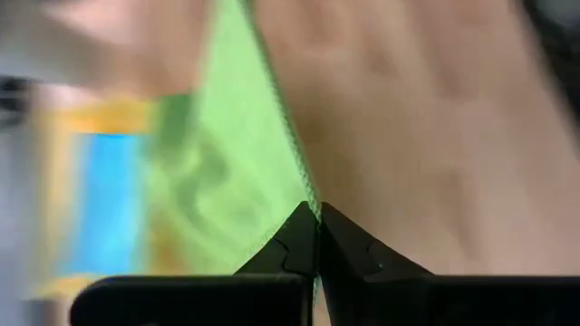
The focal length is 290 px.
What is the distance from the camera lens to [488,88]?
0.306 meters

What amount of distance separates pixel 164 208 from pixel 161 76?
20.7 centimetres

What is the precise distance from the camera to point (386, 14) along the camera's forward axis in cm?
34.8

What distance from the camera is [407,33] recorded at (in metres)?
0.338

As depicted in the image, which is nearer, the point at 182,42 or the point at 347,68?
the point at 347,68

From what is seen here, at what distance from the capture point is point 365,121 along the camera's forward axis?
34.5 cm

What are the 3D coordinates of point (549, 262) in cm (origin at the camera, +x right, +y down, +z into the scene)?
(24.5, 9.2, 27.7)

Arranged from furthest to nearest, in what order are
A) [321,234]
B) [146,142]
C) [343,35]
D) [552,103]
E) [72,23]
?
1. [72,23]
2. [146,142]
3. [343,35]
4. [552,103]
5. [321,234]

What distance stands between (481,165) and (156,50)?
0.473 meters

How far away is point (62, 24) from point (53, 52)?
0.142 ft

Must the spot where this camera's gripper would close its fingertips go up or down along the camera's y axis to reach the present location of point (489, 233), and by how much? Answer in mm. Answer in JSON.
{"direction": "down", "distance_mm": 49}

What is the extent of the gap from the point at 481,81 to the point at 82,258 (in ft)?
1.855

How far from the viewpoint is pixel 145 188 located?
1.298ft

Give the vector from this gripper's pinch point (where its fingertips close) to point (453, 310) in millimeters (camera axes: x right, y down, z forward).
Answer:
(10, -1, -74)

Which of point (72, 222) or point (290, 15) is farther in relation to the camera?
point (72, 222)

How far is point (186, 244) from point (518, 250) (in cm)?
36.3

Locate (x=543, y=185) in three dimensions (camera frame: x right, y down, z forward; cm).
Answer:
(24.5, 1.9, 28.4)

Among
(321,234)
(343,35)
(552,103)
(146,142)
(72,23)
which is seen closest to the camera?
(321,234)

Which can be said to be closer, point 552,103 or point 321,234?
point 321,234

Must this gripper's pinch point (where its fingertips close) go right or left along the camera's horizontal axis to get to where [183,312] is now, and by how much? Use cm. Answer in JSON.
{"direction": "left", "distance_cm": 2.3}

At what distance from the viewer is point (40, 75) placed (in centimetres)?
45.1

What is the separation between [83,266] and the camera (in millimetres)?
421

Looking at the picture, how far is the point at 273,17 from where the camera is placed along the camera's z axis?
1.302 feet

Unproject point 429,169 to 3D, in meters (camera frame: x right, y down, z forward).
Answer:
(0.149, 0.005, 0.318)

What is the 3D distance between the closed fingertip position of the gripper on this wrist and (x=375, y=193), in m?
0.240

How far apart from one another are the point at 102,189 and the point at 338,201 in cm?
33.9

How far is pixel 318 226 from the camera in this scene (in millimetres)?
87
